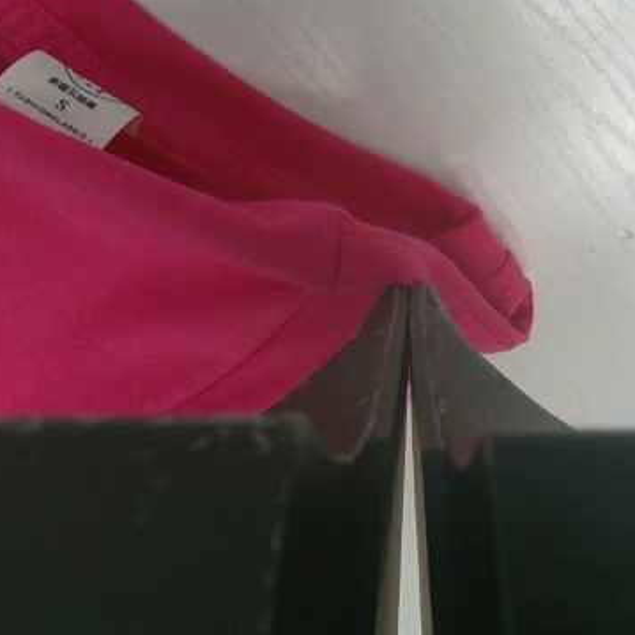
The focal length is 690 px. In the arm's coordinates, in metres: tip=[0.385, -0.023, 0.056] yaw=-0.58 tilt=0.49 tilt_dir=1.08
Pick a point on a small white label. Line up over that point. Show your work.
Small white label: pixel (41, 87)
Where the gripper would land: (409, 284)
Gap right in the image ≈ -0.080 m
Gap up in the image ≈ 0.043 m
Image right, in the arm's axes = (cos(yaw), sin(yaw)) = (cos(-0.58), sin(-0.58)) = (0.836, -0.548)
Image up, in the arm's axes = (-sin(yaw), cos(yaw)) = (0.548, 0.836)
Move = gap right × image right + gap up × image up = -0.080 × (0.836, -0.548) + 0.043 × (0.548, 0.836) = (-0.043, 0.080) m
Target = tip + move = (0.385, -0.023) + (-0.043, 0.080) = (0.342, 0.057) m
Length of the move = √((-0.043)² + 0.080²) = 0.091 m
Already lined up (within 0.02 m)? 0.091 ≥ 0.02, so no
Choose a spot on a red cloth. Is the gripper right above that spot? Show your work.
Red cloth: pixel (177, 271)
Where the gripper would land: (409, 284)
Gap right in the image ≈ -0.054 m
Gap up in the image ≈ 0.002 m
Image right, in the arm's axes = (cos(yaw), sin(yaw)) = (cos(-0.58), sin(-0.58)) = (0.836, -0.548)
Image up, in the arm's axes = (-sin(yaw), cos(yaw)) = (0.548, 0.836)
Move = gap right × image right + gap up × image up = -0.054 × (0.836, -0.548) + 0.002 × (0.548, 0.836) = (-0.044, 0.031) m
Target = tip + move = (0.385, -0.023) + (-0.044, 0.031) = (0.341, 0.008) m
Length of the move = √((-0.044)² + 0.031²) = 0.054 m
Lined up (within 0.02 m)? 0.054 ≥ 0.02, so no
